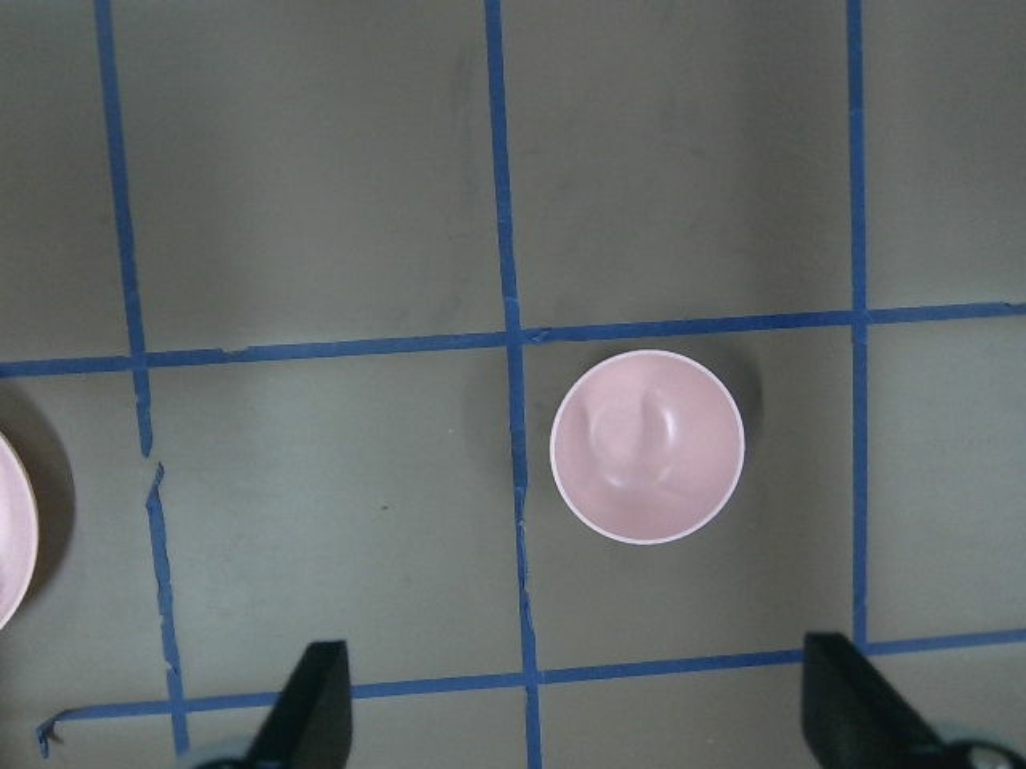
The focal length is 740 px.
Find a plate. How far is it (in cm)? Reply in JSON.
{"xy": [646, 447], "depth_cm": 50.7}
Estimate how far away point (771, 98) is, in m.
0.485
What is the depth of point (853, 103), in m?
0.489
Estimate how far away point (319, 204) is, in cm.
47.7
